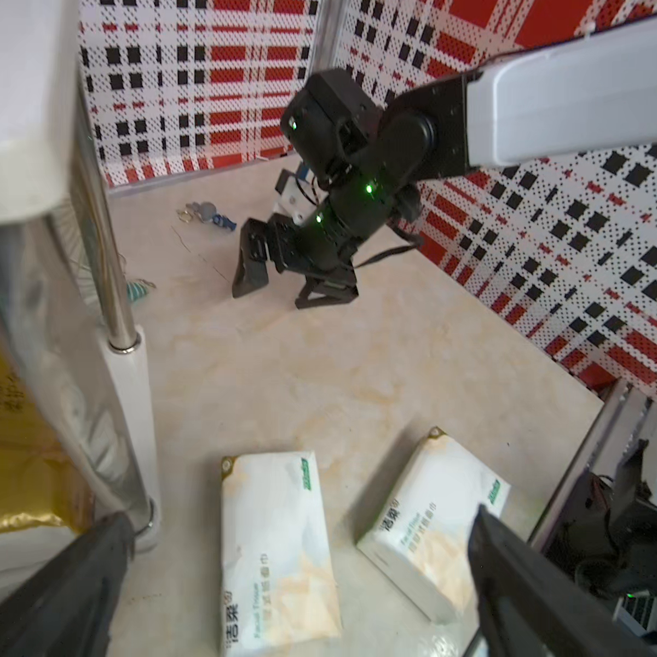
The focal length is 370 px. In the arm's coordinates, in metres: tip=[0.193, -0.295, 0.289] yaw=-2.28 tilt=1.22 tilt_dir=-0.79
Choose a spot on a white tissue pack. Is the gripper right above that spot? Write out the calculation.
White tissue pack: pixel (279, 585)
Going straight down, the gripper lands at: (229, 628)
Gap right in the picture: about 0.034 m
Gap up in the picture: about 0.024 m
Picture right, in the arm's axes = (cos(yaw), sin(yaw)) = (cos(-2.28), sin(-2.28)) = (-0.651, -0.759)
Picture up, in the arm's axes = (-sin(yaw), cos(yaw)) = (0.759, -0.651)
Move = gap right * picture right + gap up * picture up = 0.034 * (-0.651, -0.759) + 0.024 * (0.759, -0.651) = (-0.004, -0.041) m
Goal = tip + move = (0.193, -0.295) + (-0.004, -0.041) = (0.189, -0.336) m
Length of the move = sqrt((-0.004)^2 + (-0.041)^2) = 0.041 m
Lined up (within 0.02 m)? 0.041 >= 0.02, so no
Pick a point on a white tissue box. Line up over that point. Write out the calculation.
White tissue box: pixel (414, 543)
Going straight down, the gripper lands at: (229, 628)
Gap right in the picture: about 0.150 m
Gap up in the picture: about 0.056 m
Picture right, in the arm's axes = (cos(yaw), sin(yaw)) = (cos(-2.28), sin(-2.28)) = (-0.651, -0.759)
Picture up, in the arm's axes = (-sin(yaw), cos(yaw)) = (0.759, -0.651)
Move = gap right * picture right + gap up * picture up = 0.150 * (-0.651, -0.759) + 0.056 * (0.759, -0.651) = (-0.055, -0.150) m
Goal = tip + move = (0.193, -0.295) + (-0.055, -0.150) = (0.138, -0.445) m
Length of the move = sqrt((-0.055)^2 + (-0.150)^2) = 0.160 m
Lined up already (within 0.02 m)? 0.160 >= 0.02, so no
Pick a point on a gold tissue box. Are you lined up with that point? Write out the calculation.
Gold tissue box: pixel (1, 498)
Going straight down, the gripper lands at: (229, 628)
Gap right in the picture: about -0.137 m
Gap up in the picture: about 0.045 m
Picture right, in the arm's axes = (cos(yaw), sin(yaw)) = (cos(-2.28), sin(-2.28)) = (-0.651, -0.759)
Picture up, in the arm's axes = (-sin(yaw), cos(yaw)) = (0.759, -0.651)
Move = gap right * picture right + gap up * picture up = -0.137 * (-0.651, -0.759) + 0.045 * (0.759, -0.651) = (0.123, 0.075) m
Goal = tip + move = (0.193, -0.295) + (0.123, 0.075) = (0.316, -0.220) m
Length of the move = sqrt(0.123^2 + 0.075^2) = 0.144 m
Lined up (within 0.02 m)? 0.144 >= 0.02, so no
